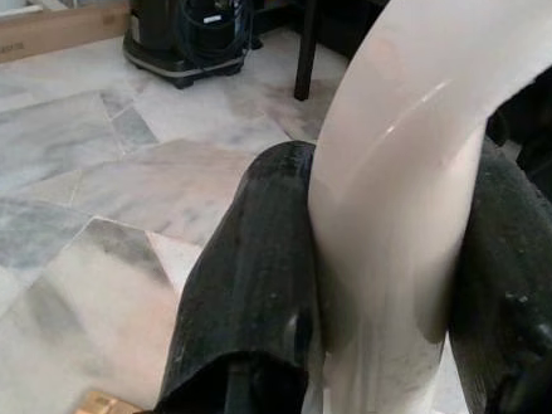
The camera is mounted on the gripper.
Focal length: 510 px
**Question:** How distant is pixel (62,181) from pixel (128,405) in centimeters?
**Answer:** 54.5cm

**Question:** Pixel (405,329) and pixel (177,224): which is further from the camera?
**Answer:** pixel (177,224)

**Question:** Which of pixel (128,405) and pixel (53,135) is the camera farther from?
**Answer:** pixel (53,135)

**Question:** What is the distance between the camera and pixel (62,181) in centimeters?
**Answer:** 112.6cm

**Question:** Less than 3cm between the lens and pixel (526,74)?
**Answer:** no

